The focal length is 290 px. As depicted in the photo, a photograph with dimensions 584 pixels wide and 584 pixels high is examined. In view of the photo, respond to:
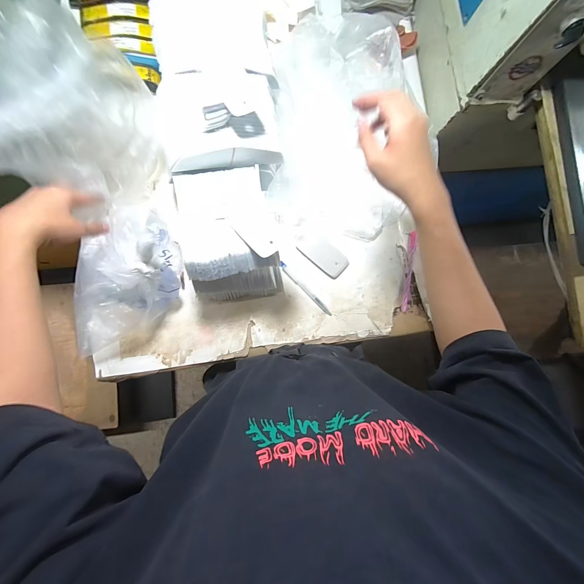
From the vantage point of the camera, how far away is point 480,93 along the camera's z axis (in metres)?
0.481

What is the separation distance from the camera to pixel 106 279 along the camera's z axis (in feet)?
1.737

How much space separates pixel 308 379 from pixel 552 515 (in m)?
0.241

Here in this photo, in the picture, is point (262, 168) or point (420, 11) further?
point (420, 11)

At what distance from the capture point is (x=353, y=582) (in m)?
0.165

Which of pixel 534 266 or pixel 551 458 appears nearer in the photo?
pixel 551 458

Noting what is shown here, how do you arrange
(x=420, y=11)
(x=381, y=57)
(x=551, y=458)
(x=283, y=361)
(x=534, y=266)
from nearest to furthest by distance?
(x=551, y=458)
(x=283, y=361)
(x=381, y=57)
(x=420, y=11)
(x=534, y=266)

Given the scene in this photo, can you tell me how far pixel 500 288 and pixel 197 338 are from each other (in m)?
1.837

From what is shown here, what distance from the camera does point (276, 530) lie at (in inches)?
7.75

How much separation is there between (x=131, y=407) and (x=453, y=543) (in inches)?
57.30

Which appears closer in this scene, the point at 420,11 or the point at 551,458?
the point at 551,458

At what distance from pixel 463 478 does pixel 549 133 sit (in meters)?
0.604

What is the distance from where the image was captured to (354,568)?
0.171 meters

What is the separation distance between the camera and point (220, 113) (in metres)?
0.415

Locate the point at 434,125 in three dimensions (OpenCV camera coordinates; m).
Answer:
(0.321, -0.371, 0.630)

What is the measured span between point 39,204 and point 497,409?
0.572 meters

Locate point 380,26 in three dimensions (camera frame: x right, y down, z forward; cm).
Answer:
(16.1, -48.2, 51.4)

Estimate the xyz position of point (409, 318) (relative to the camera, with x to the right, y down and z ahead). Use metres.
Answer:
(0.244, 0.055, 0.587)

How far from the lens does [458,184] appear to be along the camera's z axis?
121.2cm

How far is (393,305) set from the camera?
1.941 ft

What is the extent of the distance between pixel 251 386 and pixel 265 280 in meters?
0.176

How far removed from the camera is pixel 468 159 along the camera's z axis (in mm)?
1120

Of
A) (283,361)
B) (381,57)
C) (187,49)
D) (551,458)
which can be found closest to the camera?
(551,458)
